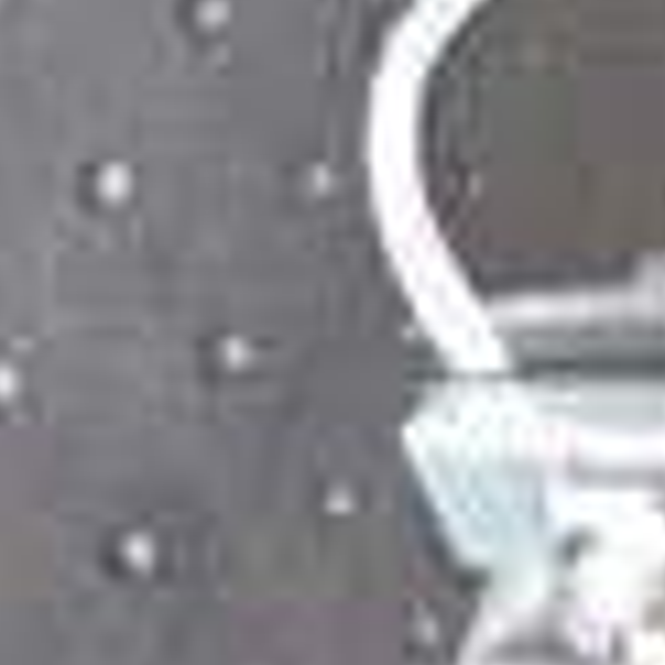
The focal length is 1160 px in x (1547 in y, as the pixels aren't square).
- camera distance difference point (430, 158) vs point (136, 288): 39 millimetres.
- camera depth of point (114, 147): 146 millimetres.
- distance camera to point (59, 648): 137 millimetres.
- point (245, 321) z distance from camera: 159 millimetres.
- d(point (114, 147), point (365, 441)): 52 millimetres.
